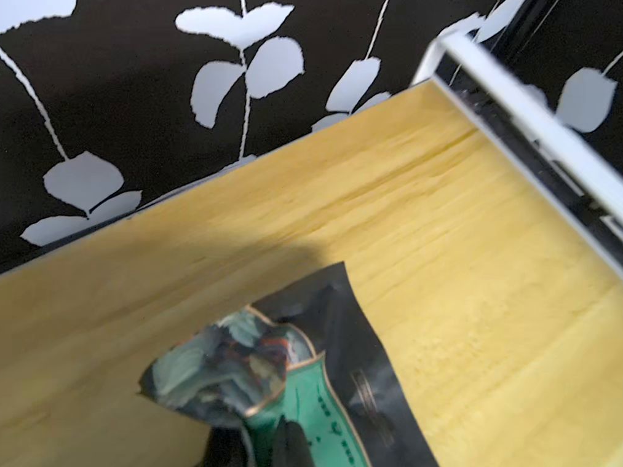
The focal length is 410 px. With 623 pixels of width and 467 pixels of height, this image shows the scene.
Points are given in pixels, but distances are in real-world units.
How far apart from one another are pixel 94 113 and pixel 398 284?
345mm

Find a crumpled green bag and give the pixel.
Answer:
[336, 455]

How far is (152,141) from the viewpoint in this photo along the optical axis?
44.0 centimetres

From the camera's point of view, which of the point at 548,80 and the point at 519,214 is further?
the point at 548,80

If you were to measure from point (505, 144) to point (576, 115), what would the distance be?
59.3 centimetres

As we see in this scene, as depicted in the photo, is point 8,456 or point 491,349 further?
point 491,349

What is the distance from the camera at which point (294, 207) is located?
0.492ft

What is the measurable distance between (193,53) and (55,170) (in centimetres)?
17.9

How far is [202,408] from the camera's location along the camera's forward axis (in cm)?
8.7

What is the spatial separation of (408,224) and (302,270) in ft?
0.14

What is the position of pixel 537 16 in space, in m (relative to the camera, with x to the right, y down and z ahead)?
(0.340, -0.311, 0.640)

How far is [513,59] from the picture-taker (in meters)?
0.71

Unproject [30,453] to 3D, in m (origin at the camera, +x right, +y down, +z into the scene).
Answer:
(-0.073, 0.053, 0.104)

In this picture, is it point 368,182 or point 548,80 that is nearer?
point 368,182

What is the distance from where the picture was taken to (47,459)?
0.10 m

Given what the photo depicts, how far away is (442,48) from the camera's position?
17.7cm

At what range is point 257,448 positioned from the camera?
82 mm

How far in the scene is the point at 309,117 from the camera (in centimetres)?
57.0
